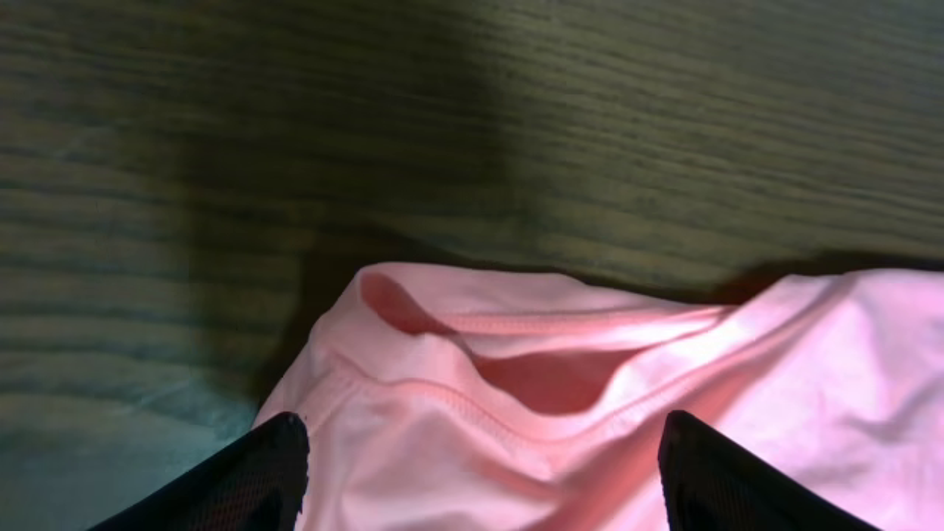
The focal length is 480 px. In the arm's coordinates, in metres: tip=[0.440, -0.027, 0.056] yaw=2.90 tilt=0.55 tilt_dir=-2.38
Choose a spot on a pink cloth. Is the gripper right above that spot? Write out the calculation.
Pink cloth: at (483, 385)
Spot straight below the gripper: (421, 379)
Error right in the image ≈ 0.020 m
Error up in the image ≈ -0.004 m
Image right, in the arm's axes = (cos(yaw), sin(yaw)) = (cos(2.90), sin(2.90)) = (-0.971, 0.239)
Image up, in the arm's axes = (-sin(yaw), cos(yaw)) = (-0.239, -0.971)
Move = error right * image right + error up * image up = 0.020 * (-0.971, 0.239) + (-0.004) * (-0.239, -0.971) = (-0.018, 0.009) m
Goal = tip + move = (0.440, -0.027) + (-0.018, 0.009) = (0.422, -0.018) m
Length of the move = sqrt((-0.018)^2 + 0.009^2) = 0.02012 m
Lined up (within 0.02 m)? 0.02012 >= 0.02, so no
